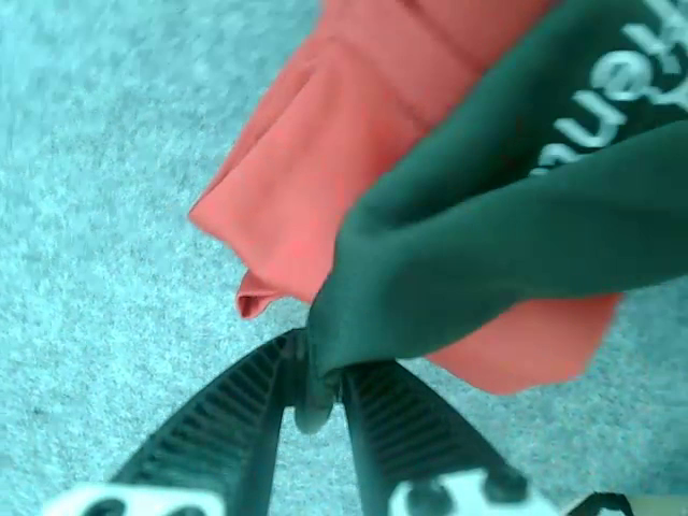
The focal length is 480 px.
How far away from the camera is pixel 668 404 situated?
0.212 metres

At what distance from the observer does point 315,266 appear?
0.165m

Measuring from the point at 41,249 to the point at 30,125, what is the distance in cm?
5.4

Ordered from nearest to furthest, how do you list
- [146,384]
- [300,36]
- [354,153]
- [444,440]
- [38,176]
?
[444,440]
[354,153]
[300,36]
[38,176]
[146,384]

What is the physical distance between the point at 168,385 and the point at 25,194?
106mm

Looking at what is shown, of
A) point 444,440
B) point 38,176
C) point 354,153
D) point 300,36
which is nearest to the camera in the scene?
point 444,440

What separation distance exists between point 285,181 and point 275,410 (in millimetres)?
80

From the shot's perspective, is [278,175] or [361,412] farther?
[278,175]

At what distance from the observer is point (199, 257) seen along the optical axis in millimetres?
213

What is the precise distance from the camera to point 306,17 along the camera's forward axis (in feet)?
0.589

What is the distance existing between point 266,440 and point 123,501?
3.0 centimetres

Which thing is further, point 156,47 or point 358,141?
point 156,47

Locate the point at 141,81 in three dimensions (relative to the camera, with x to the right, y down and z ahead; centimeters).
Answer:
(-7.9, -7.0, 19.2)

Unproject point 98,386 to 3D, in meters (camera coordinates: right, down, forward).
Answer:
(-0.119, 0.062, 0.238)

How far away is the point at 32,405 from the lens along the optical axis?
0.244 meters

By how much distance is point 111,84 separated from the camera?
19.4 centimetres

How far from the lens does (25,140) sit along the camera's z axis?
204 mm

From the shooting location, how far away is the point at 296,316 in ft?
0.713

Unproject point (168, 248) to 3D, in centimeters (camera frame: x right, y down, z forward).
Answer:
(-7.6, -0.5, 21.3)

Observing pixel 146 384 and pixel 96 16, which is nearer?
pixel 96 16

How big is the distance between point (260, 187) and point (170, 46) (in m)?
0.075

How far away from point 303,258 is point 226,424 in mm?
79

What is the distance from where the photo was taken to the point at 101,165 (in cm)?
20.4
